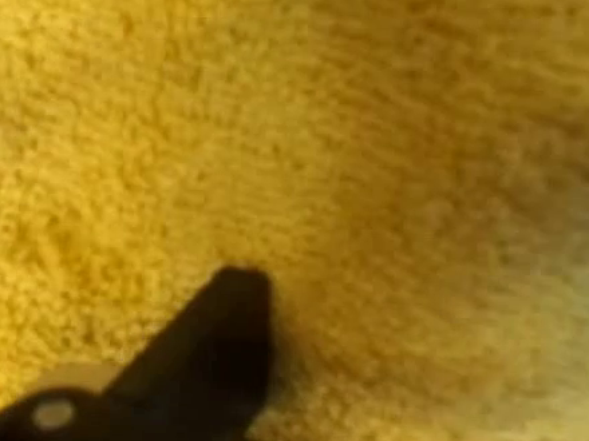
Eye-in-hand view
> Give me the depth of the point at 471,102.
[A] 0.254 m
[B] 0.139 m
[B] 0.139 m
> Let me know the depth of the point at 6,38.
[A] 0.084 m
[B] 0.050 m
[C] 0.141 m
[D] 0.236 m
[C] 0.141 m
> Taking the point at 86,405 as the closer one, how much farther is the point at 121,249? In m, please.
0.035 m
